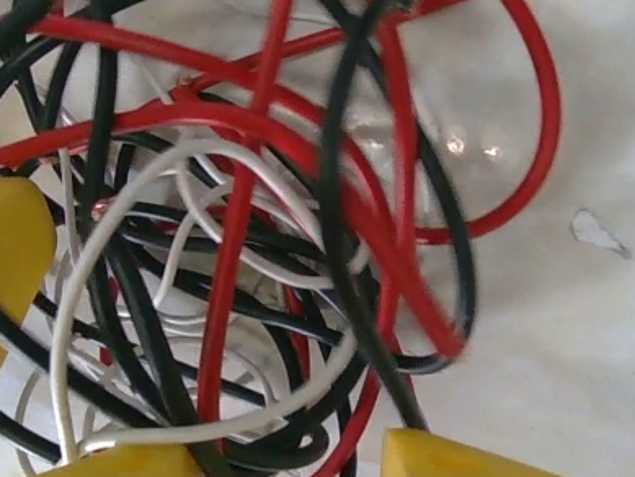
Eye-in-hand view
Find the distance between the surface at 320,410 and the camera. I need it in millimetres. roughly 118 millimetres
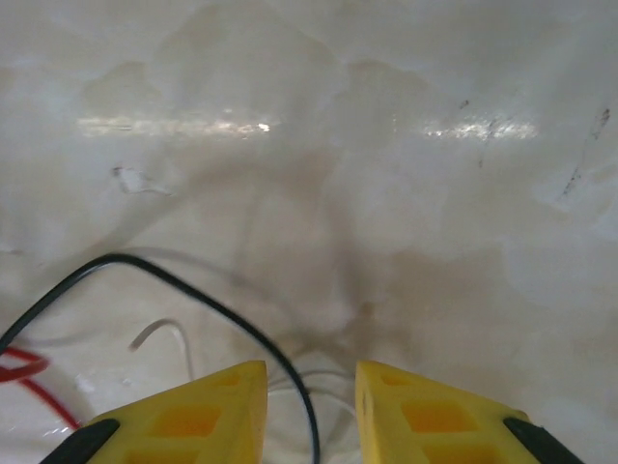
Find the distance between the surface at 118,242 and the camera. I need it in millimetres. roughly 111 millimetres
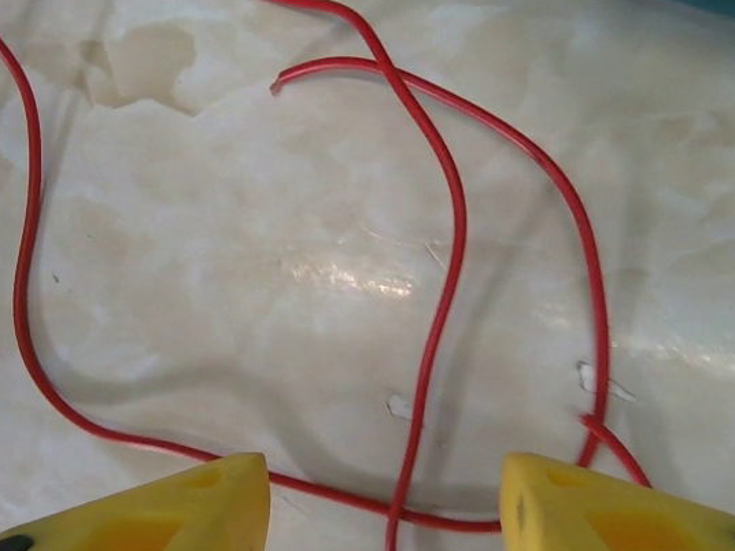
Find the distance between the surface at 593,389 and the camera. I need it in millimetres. roughly 138 millimetres
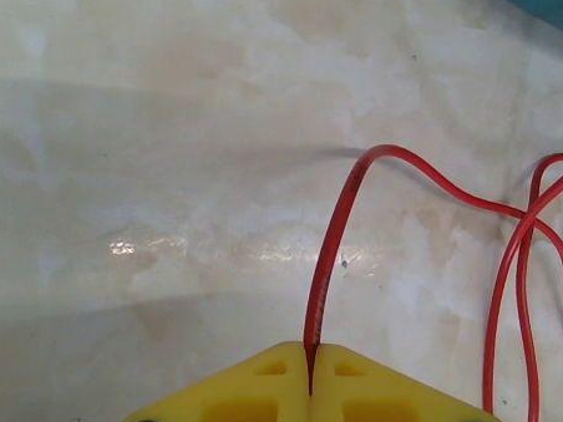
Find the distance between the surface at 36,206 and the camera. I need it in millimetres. roughly 115 millimetres
